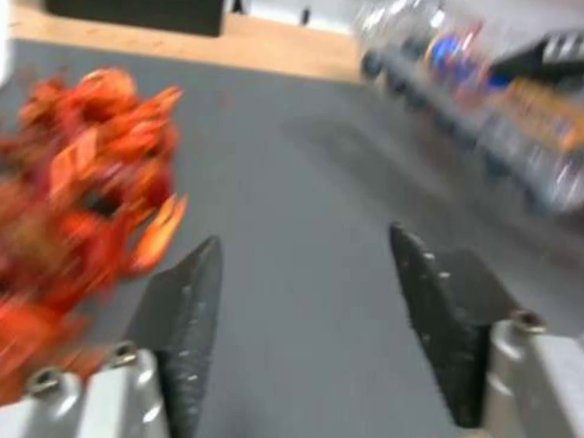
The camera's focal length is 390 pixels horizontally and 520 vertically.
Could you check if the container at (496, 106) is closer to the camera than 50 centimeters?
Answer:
Yes
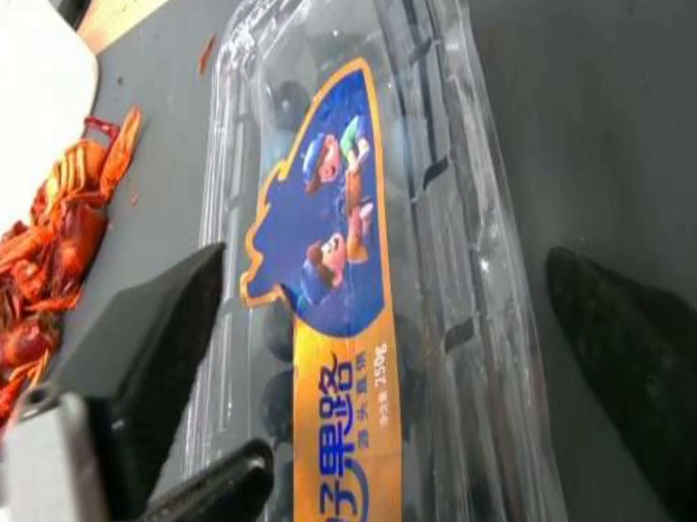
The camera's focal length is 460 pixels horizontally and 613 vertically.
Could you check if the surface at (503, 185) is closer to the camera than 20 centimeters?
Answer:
Yes
